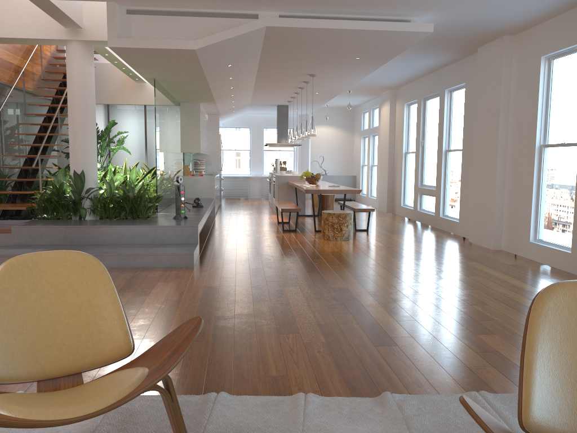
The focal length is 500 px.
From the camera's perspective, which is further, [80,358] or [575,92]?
[575,92]

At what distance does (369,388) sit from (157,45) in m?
4.10

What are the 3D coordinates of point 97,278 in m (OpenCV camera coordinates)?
(-0.81, 0.26, 2.12)

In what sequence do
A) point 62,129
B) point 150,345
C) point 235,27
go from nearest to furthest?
1. point 150,345
2. point 235,27
3. point 62,129

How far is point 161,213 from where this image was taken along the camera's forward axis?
708cm

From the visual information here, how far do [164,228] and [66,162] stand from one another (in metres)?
5.64

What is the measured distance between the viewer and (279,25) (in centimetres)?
522

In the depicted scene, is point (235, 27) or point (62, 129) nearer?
point (235, 27)

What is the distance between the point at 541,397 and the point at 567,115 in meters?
4.79

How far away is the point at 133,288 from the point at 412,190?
7016 mm

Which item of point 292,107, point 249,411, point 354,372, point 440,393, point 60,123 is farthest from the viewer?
point 292,107

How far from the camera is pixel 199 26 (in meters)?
5.27

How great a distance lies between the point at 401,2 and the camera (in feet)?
16.3

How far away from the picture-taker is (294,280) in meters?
4.75

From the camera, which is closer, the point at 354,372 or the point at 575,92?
the point at 354,372

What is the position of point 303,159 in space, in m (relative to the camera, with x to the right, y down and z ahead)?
(0.47, -1.73, 15.26)

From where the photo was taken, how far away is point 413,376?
2638mm

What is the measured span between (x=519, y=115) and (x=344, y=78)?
10.3 ft

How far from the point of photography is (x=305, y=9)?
17.1 feet

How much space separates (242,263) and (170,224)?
1.04 m

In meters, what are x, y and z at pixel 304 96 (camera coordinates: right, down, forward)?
(0.35, -2.60, 10.84)

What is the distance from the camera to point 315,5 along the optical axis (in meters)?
5.09

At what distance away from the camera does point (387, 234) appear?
7804mm
